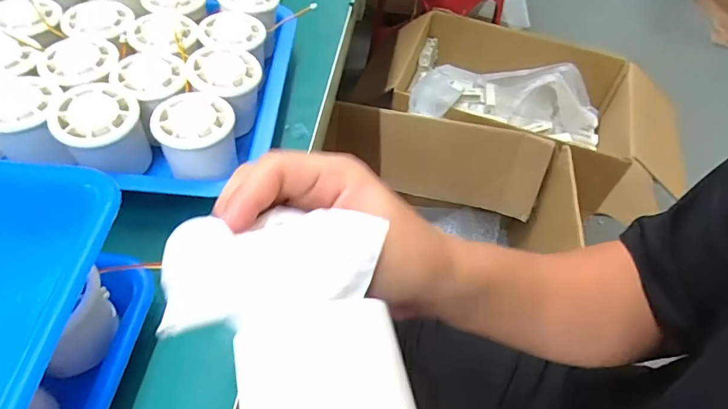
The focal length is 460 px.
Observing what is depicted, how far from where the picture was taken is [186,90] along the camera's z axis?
354 millimetres

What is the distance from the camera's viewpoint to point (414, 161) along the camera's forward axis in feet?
3.08

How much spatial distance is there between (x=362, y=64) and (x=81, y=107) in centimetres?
122.7

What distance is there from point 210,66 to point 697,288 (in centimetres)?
36.0

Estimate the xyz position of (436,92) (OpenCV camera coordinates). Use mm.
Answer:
(143, -222, 918)

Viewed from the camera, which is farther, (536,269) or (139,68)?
(139,68)

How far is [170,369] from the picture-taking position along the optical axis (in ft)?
0.88

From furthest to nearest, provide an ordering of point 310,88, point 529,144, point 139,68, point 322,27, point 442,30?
point 442,30
point 529,144
point 322,27
point 310,88
point 139,68

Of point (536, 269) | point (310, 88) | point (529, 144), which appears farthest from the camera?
point (529, 144)

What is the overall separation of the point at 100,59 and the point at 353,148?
59.4 cm

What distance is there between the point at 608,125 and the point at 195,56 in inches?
44.38

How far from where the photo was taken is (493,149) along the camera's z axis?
911 millimetres

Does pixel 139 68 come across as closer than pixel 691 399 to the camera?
No

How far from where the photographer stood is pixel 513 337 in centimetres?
29.9

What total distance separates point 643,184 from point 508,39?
57.8 centimetres

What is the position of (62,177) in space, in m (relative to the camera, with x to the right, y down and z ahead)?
(-0.170, -0.015, 0.261)

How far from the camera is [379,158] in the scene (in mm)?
939

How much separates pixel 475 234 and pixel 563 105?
397 millimetres

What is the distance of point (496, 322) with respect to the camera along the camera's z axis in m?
0.28

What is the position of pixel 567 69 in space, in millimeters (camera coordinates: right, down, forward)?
(498, -329, 1130)

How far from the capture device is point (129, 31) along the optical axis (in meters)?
0.39

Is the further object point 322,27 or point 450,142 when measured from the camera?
point 450,142

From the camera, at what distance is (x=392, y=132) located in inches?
35.84
